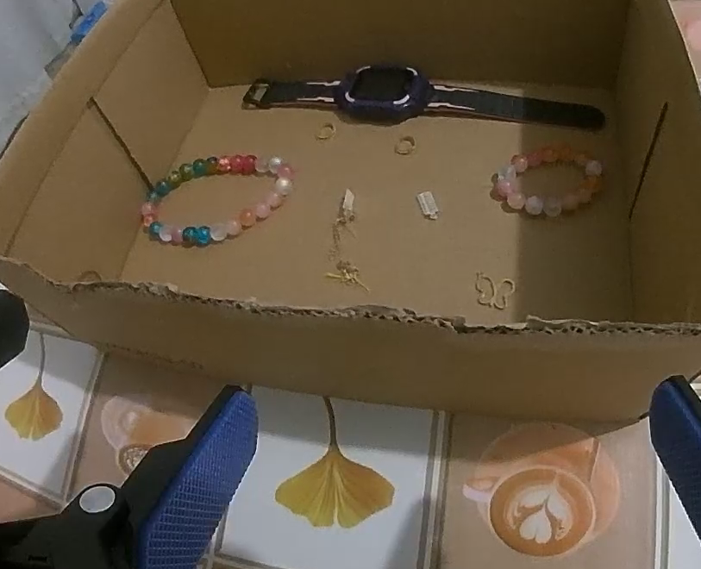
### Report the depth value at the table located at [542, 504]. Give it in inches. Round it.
8 inches.

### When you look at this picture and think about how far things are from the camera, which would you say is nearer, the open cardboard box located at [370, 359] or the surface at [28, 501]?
The open cardboard box located at [370, 359].

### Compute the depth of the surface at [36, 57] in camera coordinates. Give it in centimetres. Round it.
130 centimetres.

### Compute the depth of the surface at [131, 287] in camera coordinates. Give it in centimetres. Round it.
16 centimetres.

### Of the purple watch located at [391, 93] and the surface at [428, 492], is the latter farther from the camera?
No.

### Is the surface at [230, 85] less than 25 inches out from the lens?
Yes.

